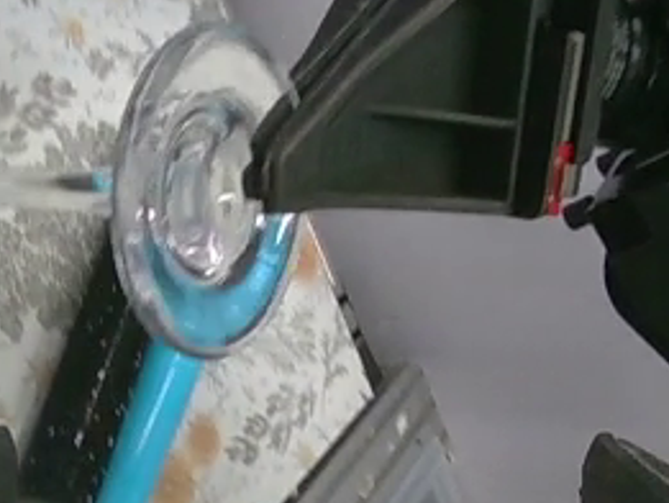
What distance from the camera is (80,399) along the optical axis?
469 mm

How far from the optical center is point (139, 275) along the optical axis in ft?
0.608

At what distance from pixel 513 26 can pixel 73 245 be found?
0.321 m

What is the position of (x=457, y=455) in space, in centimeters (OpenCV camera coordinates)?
(10.2, 17.0, 82.9)

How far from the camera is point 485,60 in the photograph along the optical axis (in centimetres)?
27.2

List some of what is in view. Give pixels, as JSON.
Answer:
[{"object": "glass", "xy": [196, 191]}]

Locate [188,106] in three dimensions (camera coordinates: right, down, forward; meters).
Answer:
(-0.028, -0.028, 0.196)

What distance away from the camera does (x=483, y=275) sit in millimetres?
750

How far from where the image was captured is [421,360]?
2.647 ft

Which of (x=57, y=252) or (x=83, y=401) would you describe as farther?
(x=57, y=252)

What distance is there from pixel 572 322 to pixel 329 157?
536 millimetres

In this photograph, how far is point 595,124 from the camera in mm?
281

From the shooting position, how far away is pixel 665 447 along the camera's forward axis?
74.2 centimetres

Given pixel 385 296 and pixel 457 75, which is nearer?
pixel 457 75

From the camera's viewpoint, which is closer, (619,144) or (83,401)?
(619,144)

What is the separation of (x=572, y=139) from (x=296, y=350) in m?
0.426

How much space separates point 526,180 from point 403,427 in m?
0.525

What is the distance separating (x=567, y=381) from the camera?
0.758 meters
